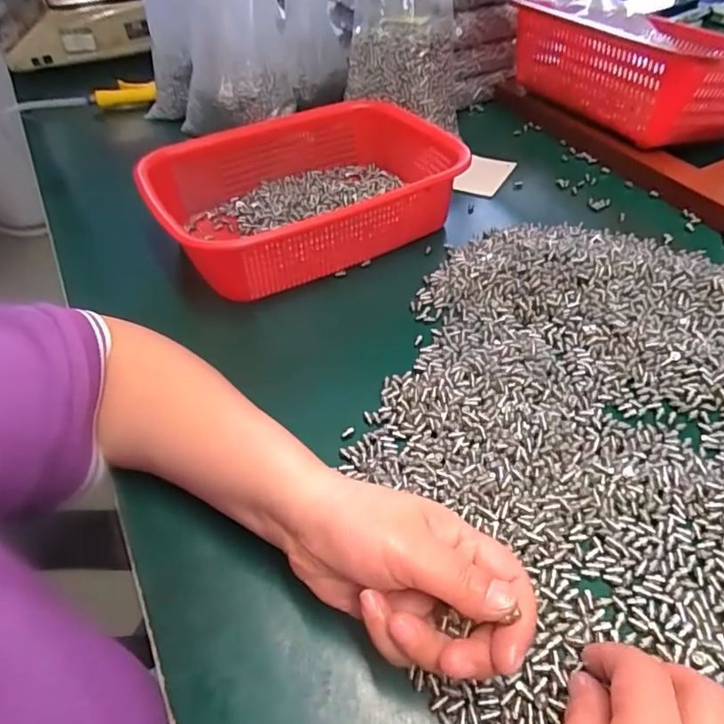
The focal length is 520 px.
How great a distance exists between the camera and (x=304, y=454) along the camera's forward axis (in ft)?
0.896

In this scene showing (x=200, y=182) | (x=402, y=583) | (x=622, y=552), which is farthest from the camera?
(x=200, y=182)

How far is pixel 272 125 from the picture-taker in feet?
1.951

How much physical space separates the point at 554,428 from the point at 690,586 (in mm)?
118

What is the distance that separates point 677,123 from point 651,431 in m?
0.396

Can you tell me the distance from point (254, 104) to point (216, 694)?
666 millimetres

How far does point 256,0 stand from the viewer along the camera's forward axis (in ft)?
2.920

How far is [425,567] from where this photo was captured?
219 mm

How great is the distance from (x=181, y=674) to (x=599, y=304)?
386 mm

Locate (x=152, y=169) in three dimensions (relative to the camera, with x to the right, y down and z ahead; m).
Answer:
(-0.208, -0.191, 0.540)

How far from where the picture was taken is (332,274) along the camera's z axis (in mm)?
496

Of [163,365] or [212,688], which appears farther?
[163,365]

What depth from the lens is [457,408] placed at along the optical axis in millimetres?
361

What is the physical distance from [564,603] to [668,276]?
0.996ft

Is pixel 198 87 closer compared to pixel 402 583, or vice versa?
pixel 402 583

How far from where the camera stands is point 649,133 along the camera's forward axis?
1.889ft

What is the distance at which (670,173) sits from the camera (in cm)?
56.6

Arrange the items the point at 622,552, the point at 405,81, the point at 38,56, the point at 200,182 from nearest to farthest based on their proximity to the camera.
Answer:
1. the point at 622,552
2. the point at 200,182
3. the point at 405,81
4. the point at 38,56

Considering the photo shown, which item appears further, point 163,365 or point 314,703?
point 163,365

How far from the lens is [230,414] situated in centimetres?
29.7

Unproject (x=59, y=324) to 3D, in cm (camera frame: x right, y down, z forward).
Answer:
(-17.9, -2.2, 32.0)

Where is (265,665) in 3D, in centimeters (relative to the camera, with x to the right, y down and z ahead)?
(-4.8, 15.4, 25.9)

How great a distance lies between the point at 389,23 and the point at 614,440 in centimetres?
58.7
